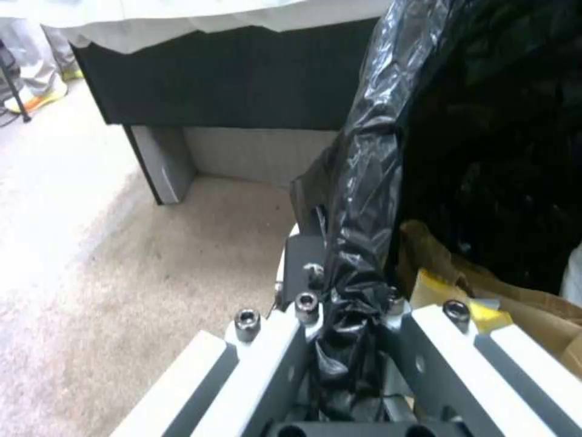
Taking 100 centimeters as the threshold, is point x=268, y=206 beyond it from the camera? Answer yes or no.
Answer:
No.
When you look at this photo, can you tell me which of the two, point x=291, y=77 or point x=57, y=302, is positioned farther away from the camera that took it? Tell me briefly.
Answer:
From the camera's viewpoint, the farther of point x=291, y=77 and point x=57, y=302 is point x=57, y=302.
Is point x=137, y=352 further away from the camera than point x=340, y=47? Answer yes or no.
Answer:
Yes.
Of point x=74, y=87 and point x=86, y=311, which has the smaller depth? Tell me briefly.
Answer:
Comparing how far point x=74, y=87 and point x=86, y=311 are from the camera, the nearer is point x=86, y=311.
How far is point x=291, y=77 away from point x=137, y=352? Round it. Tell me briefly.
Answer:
Between point x=291, y=77 and point x=137, y=352, the distance is 41 centimeters.
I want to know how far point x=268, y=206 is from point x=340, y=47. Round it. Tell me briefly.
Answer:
Straight-line distance, point x=268, y=206 to point x=340, y=47: 35 centimeters.
